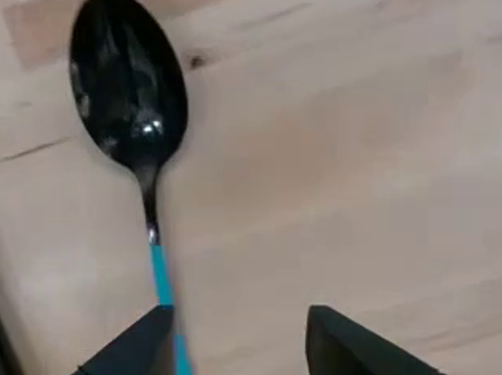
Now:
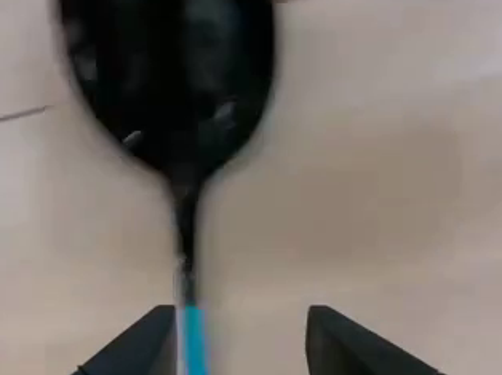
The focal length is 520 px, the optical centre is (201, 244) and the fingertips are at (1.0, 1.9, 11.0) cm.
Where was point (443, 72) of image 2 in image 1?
[297, 92]
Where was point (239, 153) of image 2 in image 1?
[175, 153]
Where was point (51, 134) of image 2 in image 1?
[71, 154]
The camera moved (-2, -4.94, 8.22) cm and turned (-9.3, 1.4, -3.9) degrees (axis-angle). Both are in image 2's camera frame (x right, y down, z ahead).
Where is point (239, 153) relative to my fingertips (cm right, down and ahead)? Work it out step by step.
In image 1: (175, 153)
Lens distortion: small
Without the rotation = (175, 153) rotated by (9.3, -1.4, 3.9) degrees = (170, 60)
Parallax in y = 60 − 153 = -93 px
Pixels from centre = 60 − 244 = -184 px
Depth = (focal length × move down − pixels from centre × move ahead) / parallax = (520 × (-4.94) − (-184) × 8.22) / (-93) = (-2568.8 − (-1512.48)) / (-93) = -1056.32 / (-93) = 11.4 cm
Right of the camera = (x − centre x) × depth / focal length = (239 − 201) × 11.4 / 520 = 0.8 cm
Down from the camera = (y − centre y) × depth / focal length = (153 − 244) × 11.4 / 520 = -2.0 cm
From the fingertips = (right, down, depth) − fingertips = (0.8, -2.0, 11.4) − (1.0, 1.9, 11.0) = (-0.2, -3.9, 0.4) cm
Would the fingertips close on that exact spot? no
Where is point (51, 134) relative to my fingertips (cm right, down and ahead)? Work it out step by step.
In image 1: (71, 154)
Lens distortion: small
Without the rotation = (71, 154) rotated by (9.3, -1.4, 3.9) degrees = (61, 53)
Parallax in y = 53 − 134 = -81 px
Pixels from centre = 53 − 244 = -191 px
Depth = (focal length × move down − pixels from centre × move ahead) / parallax = (520 × (-4.94) − (-191) × 8.22) / (-81) = (-2568.8 − (-1570.02)) / (-81) = -998.78 / (-81) = 12.3 cm
Right of the camera = (x − centre x) × depth / focal length = (51 − 201) × 12.3 / 520 = -3.5 cm
Down from the camera = (y − centre y) × depth / focal length = (134 − 244) × 12.3 / 520 = -2.6 cm
From the fingertips = (right, down, depth) − fingertips = (-3.5, -2.6, 12.3) − (1.0, 1.9, 11.0) = (-4.5, -4.5, 1.3) cm
Would the fingertips close on that exact spot? no
